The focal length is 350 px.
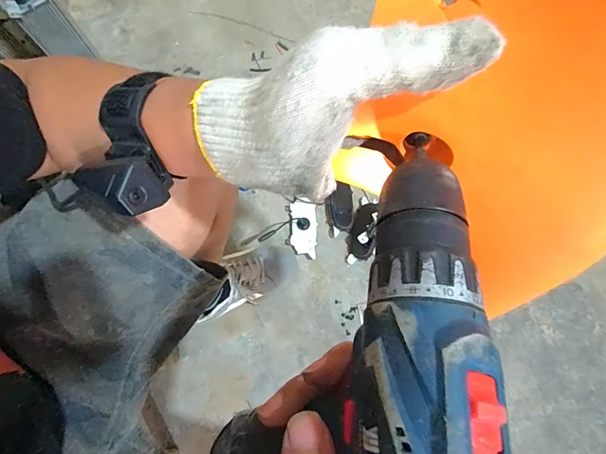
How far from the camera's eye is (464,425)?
106 millimetres

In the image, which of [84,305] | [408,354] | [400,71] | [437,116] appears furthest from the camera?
[84,305]

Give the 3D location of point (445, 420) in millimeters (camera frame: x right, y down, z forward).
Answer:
(43, 58, 107)

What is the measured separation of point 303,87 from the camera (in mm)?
154

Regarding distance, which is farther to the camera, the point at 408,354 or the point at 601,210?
the point at 601,210

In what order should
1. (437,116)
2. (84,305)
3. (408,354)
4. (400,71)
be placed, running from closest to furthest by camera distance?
(408,354)
(400,71)
(437,116)
(84,305)

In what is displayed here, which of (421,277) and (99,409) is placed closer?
(421,277)

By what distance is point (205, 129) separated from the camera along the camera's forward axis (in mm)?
201

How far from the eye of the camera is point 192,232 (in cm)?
35.4

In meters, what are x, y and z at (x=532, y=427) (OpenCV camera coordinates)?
(0.454, 0.396, 0.699)

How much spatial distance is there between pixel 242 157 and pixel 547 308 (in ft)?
2.669

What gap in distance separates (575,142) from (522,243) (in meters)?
0.053

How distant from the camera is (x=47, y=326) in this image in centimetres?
32.5

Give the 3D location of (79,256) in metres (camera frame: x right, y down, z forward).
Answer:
(-0.202, 0.027, 0.321)

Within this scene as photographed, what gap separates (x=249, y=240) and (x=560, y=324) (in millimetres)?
691

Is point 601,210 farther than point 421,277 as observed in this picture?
Yes

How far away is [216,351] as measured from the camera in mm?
743

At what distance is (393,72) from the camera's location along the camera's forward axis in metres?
0.145

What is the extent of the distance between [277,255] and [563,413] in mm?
665

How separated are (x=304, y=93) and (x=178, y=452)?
748mm

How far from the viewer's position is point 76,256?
32.0 cm

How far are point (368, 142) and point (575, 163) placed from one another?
0.304 feet

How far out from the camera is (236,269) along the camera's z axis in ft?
2.246
